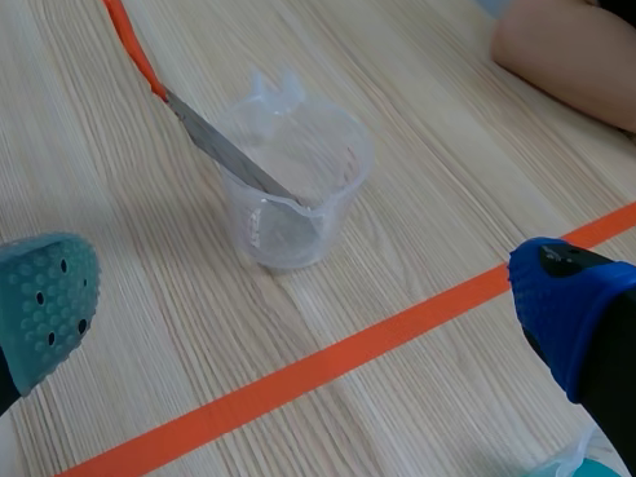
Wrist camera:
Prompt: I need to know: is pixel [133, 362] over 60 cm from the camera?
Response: No.

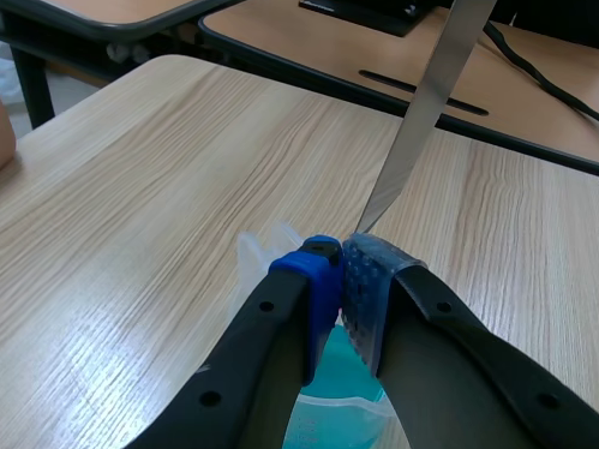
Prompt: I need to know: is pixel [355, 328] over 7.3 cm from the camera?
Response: Yes.

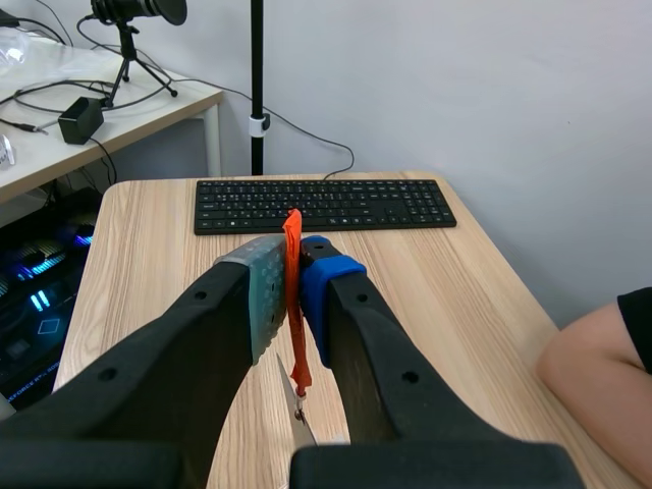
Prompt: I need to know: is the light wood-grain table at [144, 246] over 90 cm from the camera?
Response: No.

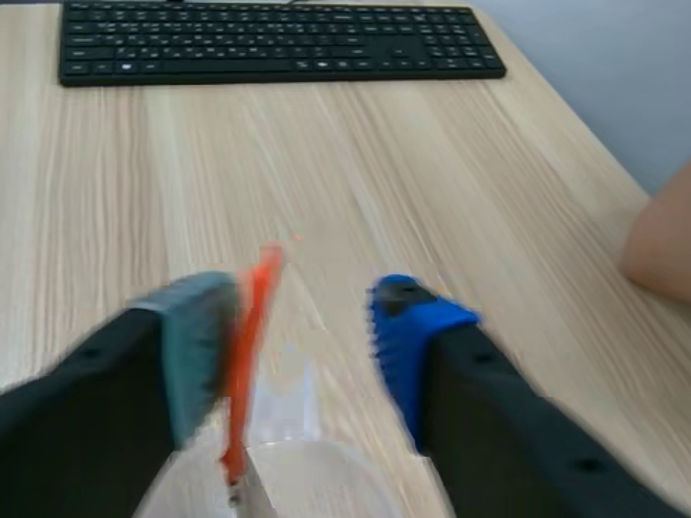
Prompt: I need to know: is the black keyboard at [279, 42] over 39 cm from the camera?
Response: Yes.

